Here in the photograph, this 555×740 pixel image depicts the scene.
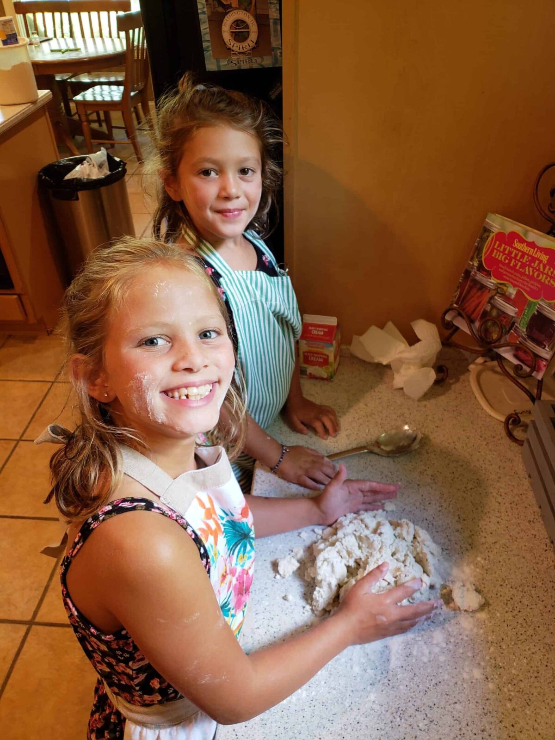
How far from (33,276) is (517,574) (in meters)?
1.97

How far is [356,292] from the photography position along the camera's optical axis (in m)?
1.23

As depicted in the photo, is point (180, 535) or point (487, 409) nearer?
point (180, 535)

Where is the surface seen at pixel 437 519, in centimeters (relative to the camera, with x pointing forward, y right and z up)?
(88, 26, -24)

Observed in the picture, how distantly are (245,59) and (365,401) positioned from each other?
0.75 meters

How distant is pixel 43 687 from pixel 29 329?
1473 mm

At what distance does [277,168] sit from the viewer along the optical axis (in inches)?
41.1

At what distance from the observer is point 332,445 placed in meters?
1.03

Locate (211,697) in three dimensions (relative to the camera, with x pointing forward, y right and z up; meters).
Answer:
(0.58, -0.07, -0.35)

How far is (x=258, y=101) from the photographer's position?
102 centimetres

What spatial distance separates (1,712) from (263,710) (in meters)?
0.87

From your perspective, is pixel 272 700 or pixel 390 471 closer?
pixel 272 700

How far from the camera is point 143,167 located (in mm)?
1039

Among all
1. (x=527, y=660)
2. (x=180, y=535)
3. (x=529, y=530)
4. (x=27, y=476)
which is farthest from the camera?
(x=27, y=476)

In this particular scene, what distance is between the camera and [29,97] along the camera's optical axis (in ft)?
6.72

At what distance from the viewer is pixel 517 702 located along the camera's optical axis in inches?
26.4

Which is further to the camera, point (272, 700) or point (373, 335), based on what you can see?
point (373, 335)

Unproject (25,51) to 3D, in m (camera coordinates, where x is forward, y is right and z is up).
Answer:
(2.00, -0.93, 1.17)

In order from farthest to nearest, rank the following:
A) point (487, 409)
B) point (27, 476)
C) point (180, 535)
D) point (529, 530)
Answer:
1. point (27, 476)
2. point (487, 409)
3. point (529, 530)
4. point (180, 535)

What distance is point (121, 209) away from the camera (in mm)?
2369

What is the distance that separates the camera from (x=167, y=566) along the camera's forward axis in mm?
535

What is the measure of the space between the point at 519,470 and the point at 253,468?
492 millimetres

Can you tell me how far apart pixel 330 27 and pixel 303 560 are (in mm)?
872
